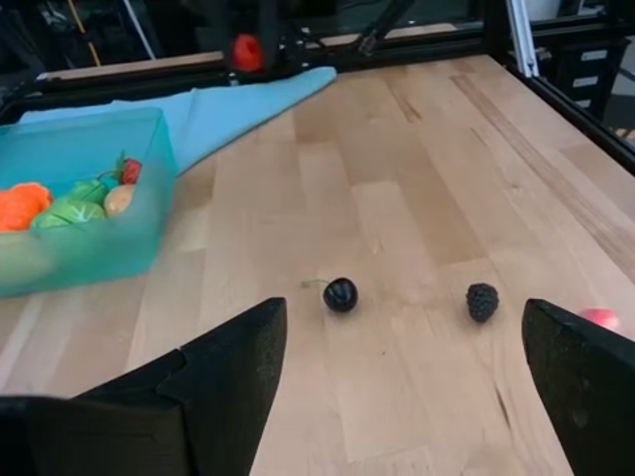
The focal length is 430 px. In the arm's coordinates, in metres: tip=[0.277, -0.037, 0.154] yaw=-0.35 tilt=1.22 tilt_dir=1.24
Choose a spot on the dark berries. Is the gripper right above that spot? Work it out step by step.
Dark berries: at (340, 294)
Going straight down, the gripper lands: below the image
Offset right in the image: about -0.036 m
Offset up in the image: about 0.139 m
Image right, in the arm's axes = (cos(yaw), sin(yaw)) = (cos(-0.35), sin(-0.35)) = (0.939, -0.343)
Image up, in the arm's axes = (-sin(yaw), cos(yaw)) = (0.343, 0.939)
Move = offset right * image right + offset up * image up = -0.036 * (0.939, -0.343) + 0.139 * (0.343, 0.939) = (0.014, 0.143) m
New position = tip + move = (0.277, -0.037) + (0.014, 0.143) = (0.291, 0.106) m
Length of the move = sqrt(0.014^2 + 0.143^2) = 0.144 m
Lined up (within 0.02 m)? 0.144 >= 0.02, so no
